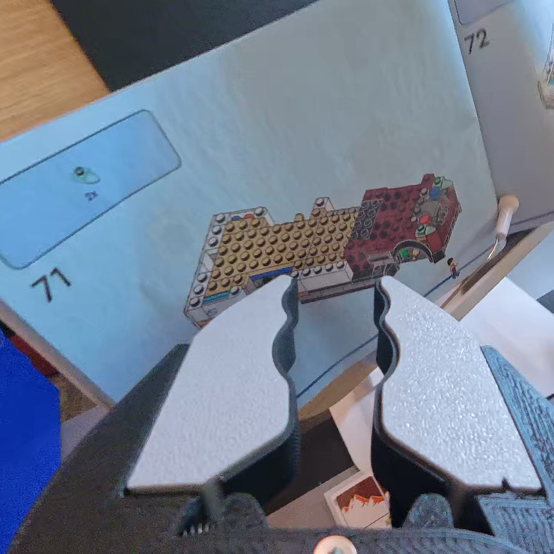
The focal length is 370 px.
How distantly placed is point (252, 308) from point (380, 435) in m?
0.06

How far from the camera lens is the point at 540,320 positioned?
309 millimetres

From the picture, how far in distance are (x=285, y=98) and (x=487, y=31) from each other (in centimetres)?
9.3

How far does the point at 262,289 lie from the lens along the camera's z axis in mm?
119

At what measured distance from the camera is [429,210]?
0.529ft

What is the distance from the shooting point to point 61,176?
116 millimetres

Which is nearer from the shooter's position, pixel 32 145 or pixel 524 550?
pixel 524 550

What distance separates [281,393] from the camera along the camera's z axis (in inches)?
3.12

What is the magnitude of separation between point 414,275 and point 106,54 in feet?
0.45

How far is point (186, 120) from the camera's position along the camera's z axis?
0.13m

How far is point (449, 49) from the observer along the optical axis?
148mm

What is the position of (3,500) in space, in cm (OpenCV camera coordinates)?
(-19.0, 16.3, 29.2)

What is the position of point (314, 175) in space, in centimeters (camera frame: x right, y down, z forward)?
(1.6, -3.8, 14.3)

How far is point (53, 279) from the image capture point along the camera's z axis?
11.9 centimetres
